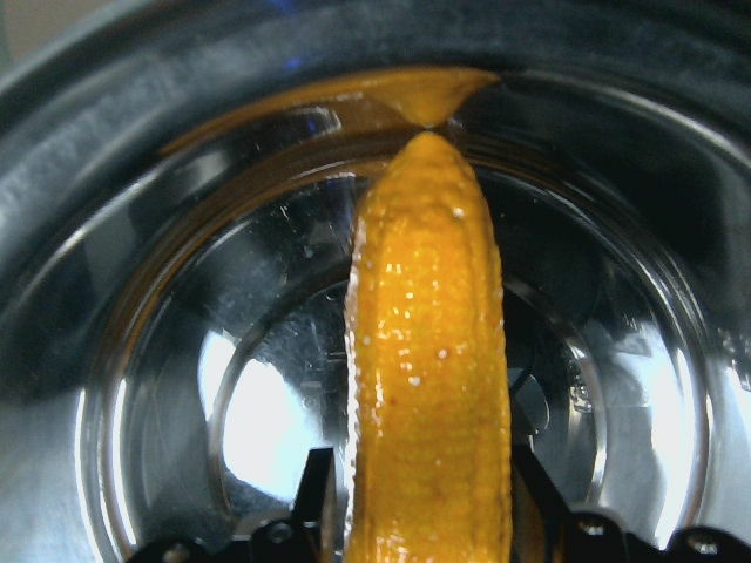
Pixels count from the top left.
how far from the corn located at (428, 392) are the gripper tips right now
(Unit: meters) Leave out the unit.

0.040

